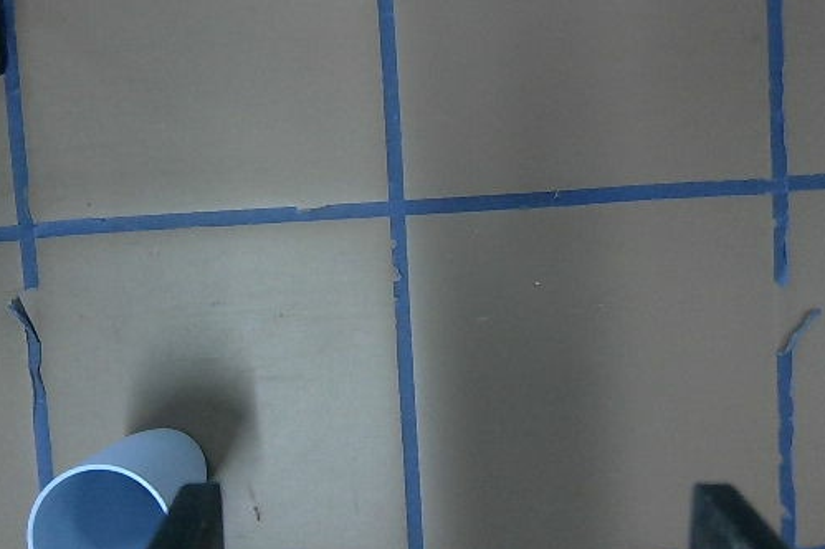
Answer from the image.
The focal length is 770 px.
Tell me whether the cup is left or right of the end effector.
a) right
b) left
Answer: b
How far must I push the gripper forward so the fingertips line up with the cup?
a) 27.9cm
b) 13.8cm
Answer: a
